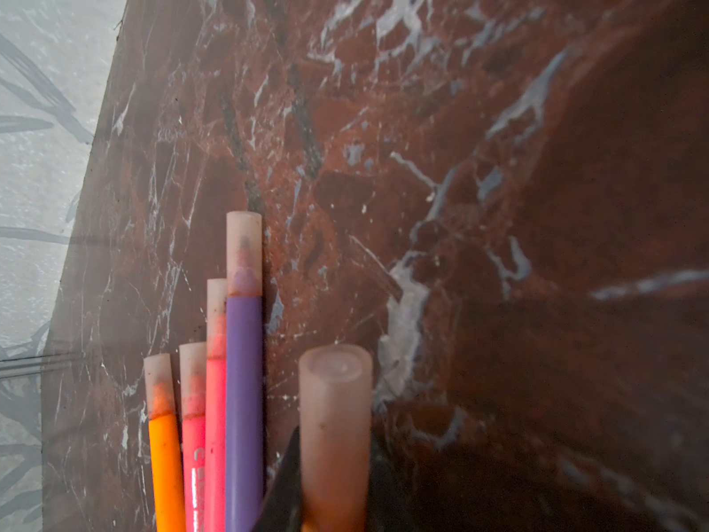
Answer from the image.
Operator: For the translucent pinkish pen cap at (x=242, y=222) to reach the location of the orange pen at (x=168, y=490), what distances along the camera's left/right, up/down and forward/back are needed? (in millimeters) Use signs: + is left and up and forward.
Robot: (+55, -139, +42)
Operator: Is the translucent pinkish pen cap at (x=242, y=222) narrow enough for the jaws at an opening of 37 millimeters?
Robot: yes
